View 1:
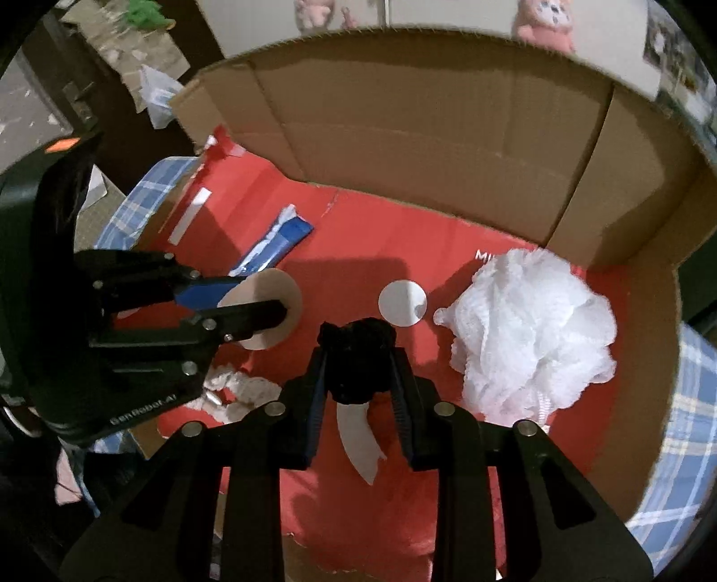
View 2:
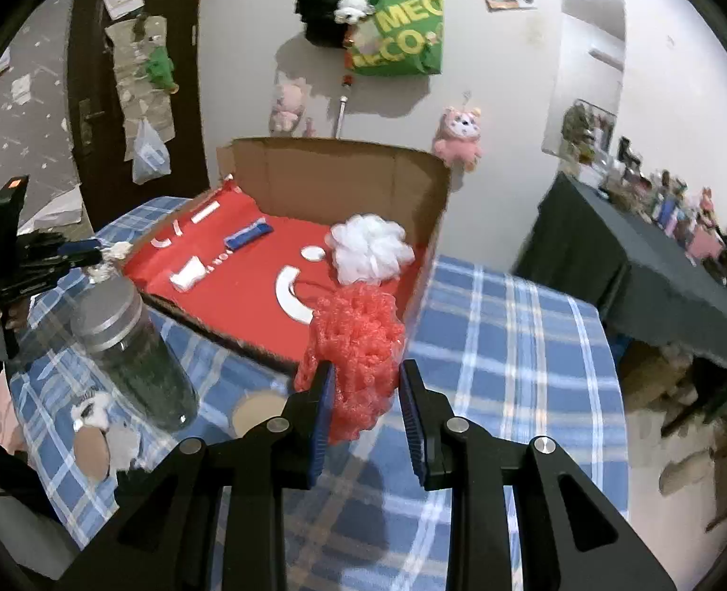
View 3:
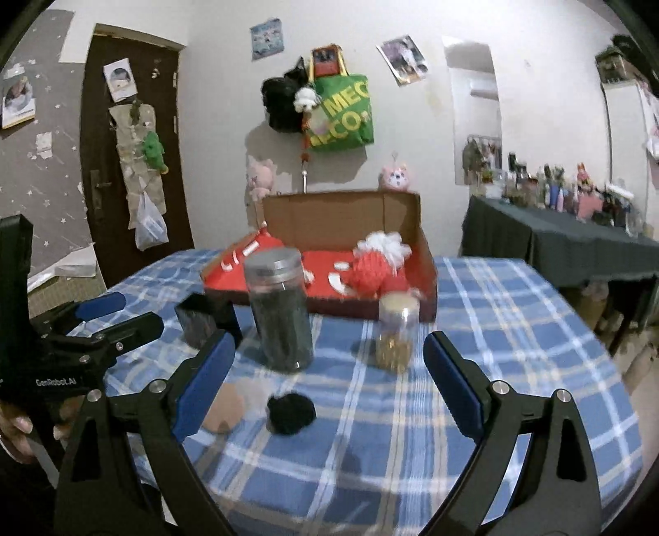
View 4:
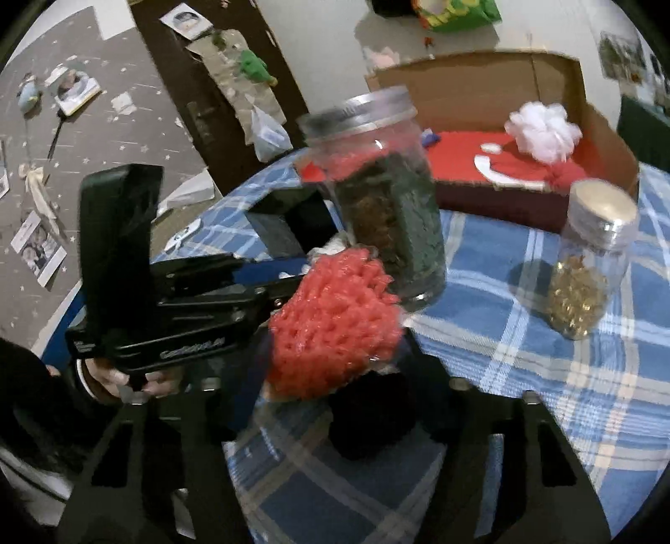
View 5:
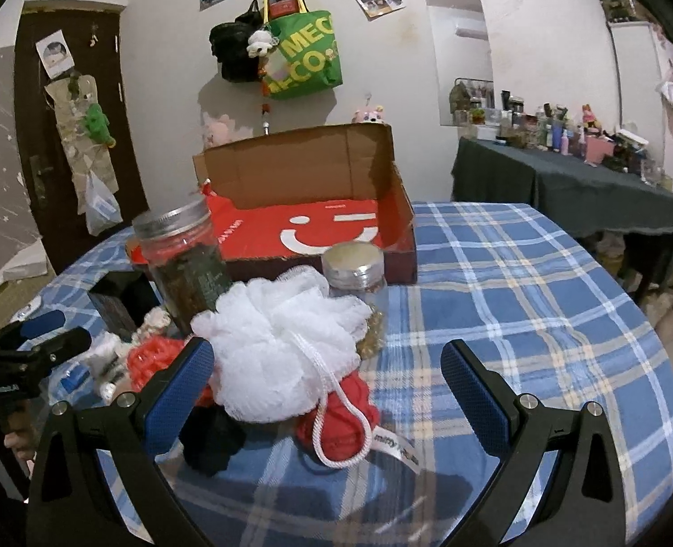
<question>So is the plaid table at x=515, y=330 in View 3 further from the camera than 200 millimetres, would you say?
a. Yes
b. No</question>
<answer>a.</answer>
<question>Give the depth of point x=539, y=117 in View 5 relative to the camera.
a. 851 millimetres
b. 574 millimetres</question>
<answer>a.</answer>
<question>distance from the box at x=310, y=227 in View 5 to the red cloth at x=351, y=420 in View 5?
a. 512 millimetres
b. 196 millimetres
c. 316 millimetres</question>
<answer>c.</answer>
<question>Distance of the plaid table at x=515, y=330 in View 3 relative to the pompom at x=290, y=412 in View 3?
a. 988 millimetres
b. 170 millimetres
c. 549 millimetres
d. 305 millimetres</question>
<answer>d.</answer>
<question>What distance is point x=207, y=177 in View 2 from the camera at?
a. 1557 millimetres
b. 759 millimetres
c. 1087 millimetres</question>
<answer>a.</answer>
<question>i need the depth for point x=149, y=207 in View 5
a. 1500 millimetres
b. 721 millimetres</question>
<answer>a.</answer>
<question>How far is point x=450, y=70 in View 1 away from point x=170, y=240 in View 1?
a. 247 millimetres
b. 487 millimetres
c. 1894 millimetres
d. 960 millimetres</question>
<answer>a.</answer>
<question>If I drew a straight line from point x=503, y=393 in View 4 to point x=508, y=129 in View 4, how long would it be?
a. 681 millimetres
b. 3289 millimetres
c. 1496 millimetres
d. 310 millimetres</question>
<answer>d.</answer>
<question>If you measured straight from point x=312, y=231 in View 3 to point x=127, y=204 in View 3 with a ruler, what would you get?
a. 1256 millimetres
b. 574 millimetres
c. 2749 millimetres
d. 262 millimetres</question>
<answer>a.</answer>
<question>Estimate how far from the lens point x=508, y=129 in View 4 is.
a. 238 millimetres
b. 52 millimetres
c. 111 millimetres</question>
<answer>a.</answer>
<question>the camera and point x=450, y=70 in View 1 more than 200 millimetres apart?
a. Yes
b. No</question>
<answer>b.</answer>
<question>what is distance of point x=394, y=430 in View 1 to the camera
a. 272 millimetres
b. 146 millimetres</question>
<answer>b.</answer>
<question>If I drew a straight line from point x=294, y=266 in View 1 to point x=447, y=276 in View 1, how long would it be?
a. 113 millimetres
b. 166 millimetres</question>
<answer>a.</answer>
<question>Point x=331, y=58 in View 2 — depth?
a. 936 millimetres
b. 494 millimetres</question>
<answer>a.</answer>
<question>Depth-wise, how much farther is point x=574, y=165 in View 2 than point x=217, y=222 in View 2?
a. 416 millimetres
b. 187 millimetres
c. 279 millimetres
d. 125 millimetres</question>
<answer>a.</answer>
